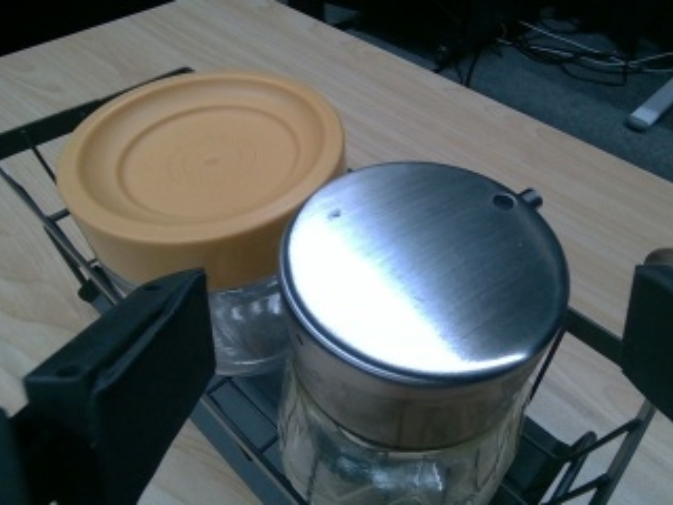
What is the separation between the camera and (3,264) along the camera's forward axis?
11.02 inches

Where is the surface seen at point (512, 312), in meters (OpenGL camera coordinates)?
(0.028, -0.010, -0.071)

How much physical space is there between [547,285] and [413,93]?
13.84 inches

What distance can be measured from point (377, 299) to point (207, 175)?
7.9cm

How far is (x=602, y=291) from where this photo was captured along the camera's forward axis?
25.6cm

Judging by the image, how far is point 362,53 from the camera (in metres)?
0.439

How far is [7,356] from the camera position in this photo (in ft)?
0.792

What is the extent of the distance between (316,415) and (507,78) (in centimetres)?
175.1

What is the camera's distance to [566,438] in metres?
0.203

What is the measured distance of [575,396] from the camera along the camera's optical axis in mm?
216

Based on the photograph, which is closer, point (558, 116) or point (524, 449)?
point (524, 449)

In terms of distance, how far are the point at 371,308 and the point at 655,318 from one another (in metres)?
0.051

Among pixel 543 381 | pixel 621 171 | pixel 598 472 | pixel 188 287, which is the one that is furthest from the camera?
pixel 621 171

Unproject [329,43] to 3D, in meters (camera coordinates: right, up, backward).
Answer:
(-0.007, 0.206, -0.451)

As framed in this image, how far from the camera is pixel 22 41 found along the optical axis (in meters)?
1.292

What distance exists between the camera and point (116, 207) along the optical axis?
12.3cm

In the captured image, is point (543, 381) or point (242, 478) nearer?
point (242, 478)

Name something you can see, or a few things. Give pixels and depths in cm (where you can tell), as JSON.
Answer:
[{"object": "black wire rack", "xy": [24, 135]}, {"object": "orange plastic lid", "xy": [205, 175], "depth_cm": 13.3}, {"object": "brushed steel lid", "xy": [423, 270], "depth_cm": 7.7}]
